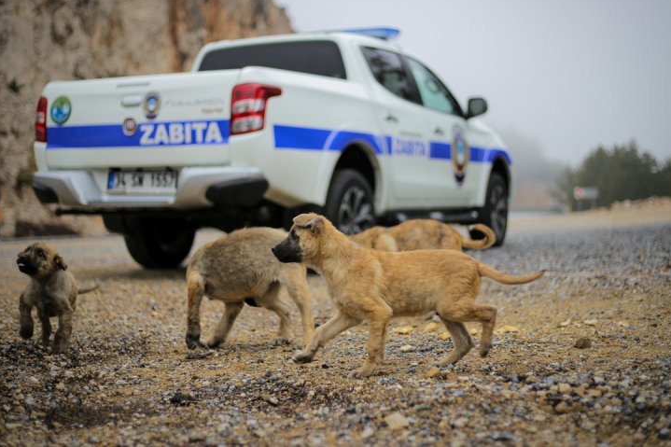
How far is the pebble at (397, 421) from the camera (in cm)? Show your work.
Edges: (384, 420), (409, 420)
Real span ≈ 10.6 cm
Span in pixels = 409 − 384 = 25 px
Focal length ≈ 750 px
Depth = focal length × real span / span in pixels = 750 × 10.6 / 25 = 318.0 cm
